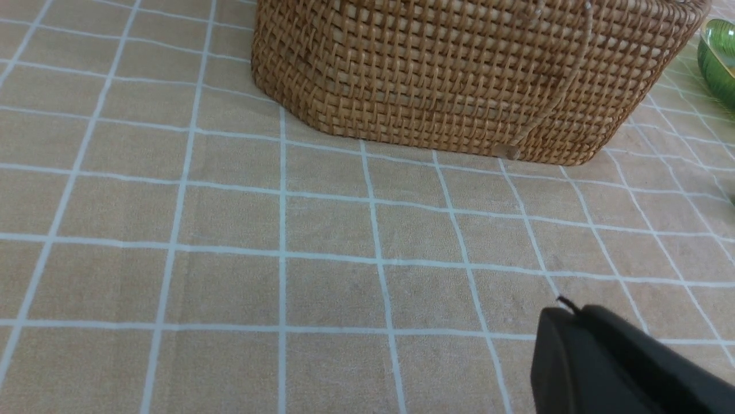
Q1. What is the depth value of the spot at column 183, row 264?
A1. Looks like 0.217 meters.

Q2. Can you tell how far the spot at column 69, row 371 is from the camera?
A2. It's 0.176 meters away.

Q3. Give me the depth of the spot at column 452, row 218.
A3. The camera is 0.287 meters from the spot at column 452, row 218.

Q4. please estimate depth for the spot at column 681, row 23
A4. 0.277 meters from the camera.

Q5. What distance is the spot at column 10, row 126 from the camera at?
A5. Approximately 0.240 meters.

Q6. depth from camera for the spot at column 76, row 34
A6. Estimated at 0.299 meters.

